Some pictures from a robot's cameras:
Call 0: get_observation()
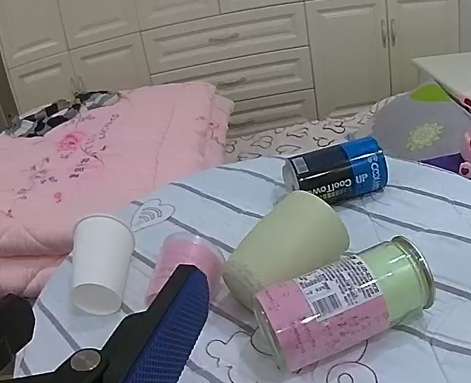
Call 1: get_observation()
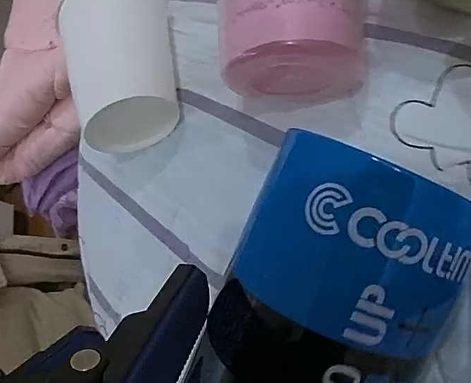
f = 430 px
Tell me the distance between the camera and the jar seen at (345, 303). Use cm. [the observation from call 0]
29.6 cm
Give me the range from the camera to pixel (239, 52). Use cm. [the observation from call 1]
15.0 cm
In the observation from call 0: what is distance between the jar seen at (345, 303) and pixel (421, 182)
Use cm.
25.9 cm
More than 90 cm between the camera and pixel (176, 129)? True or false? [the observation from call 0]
True
